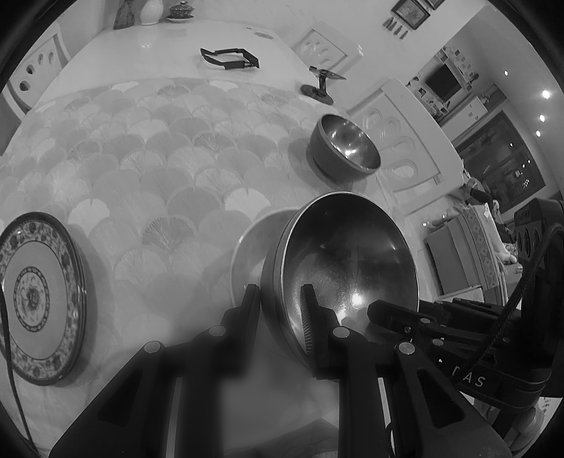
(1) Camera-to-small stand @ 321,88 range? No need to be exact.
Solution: Roughly 44 centimeters from the viewpoint.
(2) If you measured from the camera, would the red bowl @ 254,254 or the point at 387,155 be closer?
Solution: The red bowl @ 254,254, by the look of it.
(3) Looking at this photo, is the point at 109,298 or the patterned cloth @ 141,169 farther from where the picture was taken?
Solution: The patterned cloth @ 141,169 is further away.
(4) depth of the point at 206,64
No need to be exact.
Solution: About 37 centimeters.
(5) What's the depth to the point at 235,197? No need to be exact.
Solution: Looks like 25 centimeters.
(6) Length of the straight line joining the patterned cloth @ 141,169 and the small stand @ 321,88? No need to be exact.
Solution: roughly 45 centimeters
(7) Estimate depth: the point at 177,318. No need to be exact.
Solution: 18 centimeters, roughly.
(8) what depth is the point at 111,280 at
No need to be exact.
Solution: About 16 centimeters.
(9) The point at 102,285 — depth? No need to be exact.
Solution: It's 15 centimeters away.
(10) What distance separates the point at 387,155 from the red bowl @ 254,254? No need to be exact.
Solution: That's roughly 48 centimeters.
